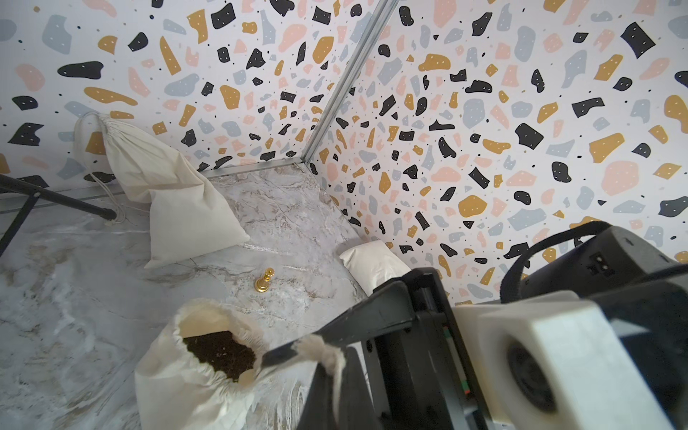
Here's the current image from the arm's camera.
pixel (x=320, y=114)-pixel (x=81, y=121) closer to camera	pixel (x=81, y=121)
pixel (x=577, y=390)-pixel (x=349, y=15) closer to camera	pixel (x=577, y=390)
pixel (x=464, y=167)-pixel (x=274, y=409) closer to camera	pixel (x=274, y=409)
